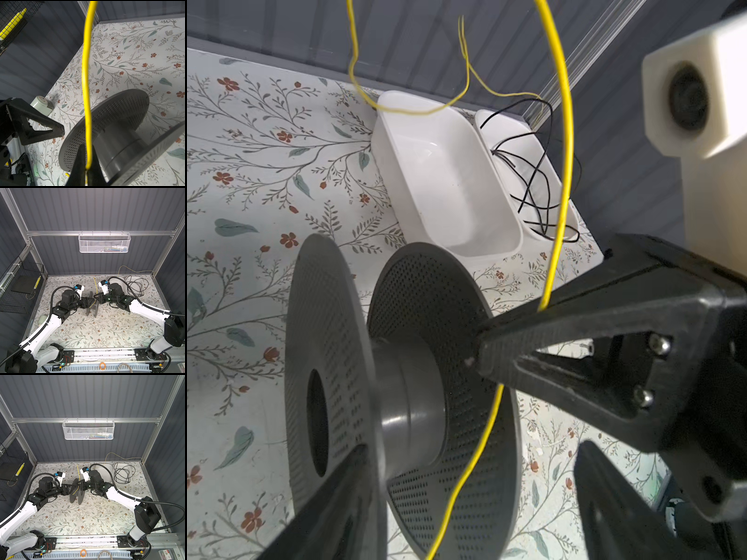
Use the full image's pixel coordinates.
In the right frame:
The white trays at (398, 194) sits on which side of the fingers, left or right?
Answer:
Easy: left.
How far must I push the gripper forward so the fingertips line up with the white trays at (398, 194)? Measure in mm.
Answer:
The white trays at (398, 194) is 319 mm ahead.
